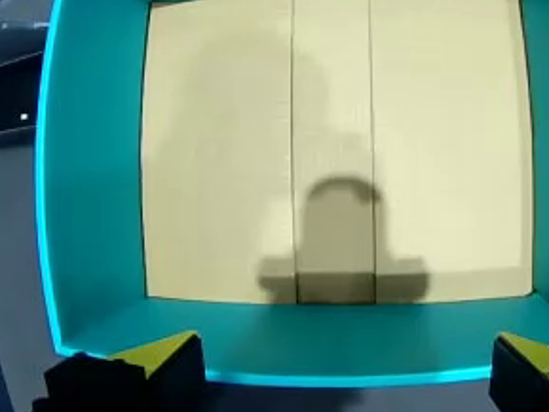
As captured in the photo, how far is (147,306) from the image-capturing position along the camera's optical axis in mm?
332

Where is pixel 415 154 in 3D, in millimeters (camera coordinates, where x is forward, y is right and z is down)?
(314, 114, -42)

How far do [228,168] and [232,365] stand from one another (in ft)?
0.579

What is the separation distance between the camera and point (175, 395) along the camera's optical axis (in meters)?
0.096

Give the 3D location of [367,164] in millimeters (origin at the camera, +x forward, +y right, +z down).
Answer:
(322, 76, -34)

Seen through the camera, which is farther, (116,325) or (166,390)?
(116,325)

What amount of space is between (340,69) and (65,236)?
25.2cm

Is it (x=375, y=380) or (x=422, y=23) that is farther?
(x=422, y=23)

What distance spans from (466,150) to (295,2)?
0.200m

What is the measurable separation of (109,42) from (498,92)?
33.4 cm

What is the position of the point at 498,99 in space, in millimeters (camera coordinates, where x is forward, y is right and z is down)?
(297, 188, -93)

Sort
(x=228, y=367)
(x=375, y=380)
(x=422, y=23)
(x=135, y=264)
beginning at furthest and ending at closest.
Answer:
(x=135, y=264)
(x=422, y=23)
(x=228, y=367)
(x=375, y=380)

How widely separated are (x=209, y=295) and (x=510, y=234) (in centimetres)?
27.0

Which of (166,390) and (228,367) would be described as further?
(228,367)

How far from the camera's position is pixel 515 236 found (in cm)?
30.0

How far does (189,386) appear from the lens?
10.3cm

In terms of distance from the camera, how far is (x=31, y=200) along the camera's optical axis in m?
0.398

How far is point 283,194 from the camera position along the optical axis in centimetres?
33.7

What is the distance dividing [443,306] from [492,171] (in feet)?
0.401

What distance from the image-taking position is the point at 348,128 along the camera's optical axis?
32.4cm

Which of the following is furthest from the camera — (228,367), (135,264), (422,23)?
(135,264)

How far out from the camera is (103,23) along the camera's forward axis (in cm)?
28.3

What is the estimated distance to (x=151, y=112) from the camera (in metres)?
0.359
